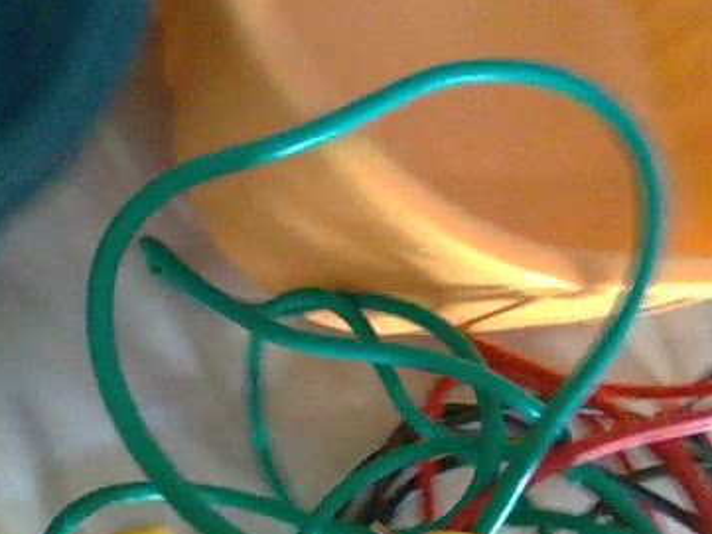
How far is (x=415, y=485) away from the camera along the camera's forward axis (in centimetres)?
15.2

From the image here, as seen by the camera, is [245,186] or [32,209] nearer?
[245,186]

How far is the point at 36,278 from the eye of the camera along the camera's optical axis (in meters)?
0.136

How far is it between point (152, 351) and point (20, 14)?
0.066m

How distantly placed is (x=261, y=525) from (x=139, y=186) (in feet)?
0.227

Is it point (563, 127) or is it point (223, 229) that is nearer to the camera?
point (223, 229)

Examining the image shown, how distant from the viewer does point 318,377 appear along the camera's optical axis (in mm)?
155

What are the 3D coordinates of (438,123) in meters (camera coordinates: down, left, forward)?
(-0.035, -0.020, 0.191)

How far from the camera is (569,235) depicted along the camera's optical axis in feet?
0.649

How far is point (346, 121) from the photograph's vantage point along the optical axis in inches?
3.70

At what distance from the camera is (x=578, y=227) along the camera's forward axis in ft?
0.658

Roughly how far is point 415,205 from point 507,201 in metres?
0.099

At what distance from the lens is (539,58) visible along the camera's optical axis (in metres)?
0.216

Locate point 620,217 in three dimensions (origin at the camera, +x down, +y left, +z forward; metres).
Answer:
(-0.013, -0.068, 0.208)

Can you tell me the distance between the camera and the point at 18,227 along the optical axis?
138 millimetres

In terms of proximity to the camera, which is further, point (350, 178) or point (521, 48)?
point (521, 48)

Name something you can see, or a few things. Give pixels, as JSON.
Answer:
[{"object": "green cable", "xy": [324, 131]}]
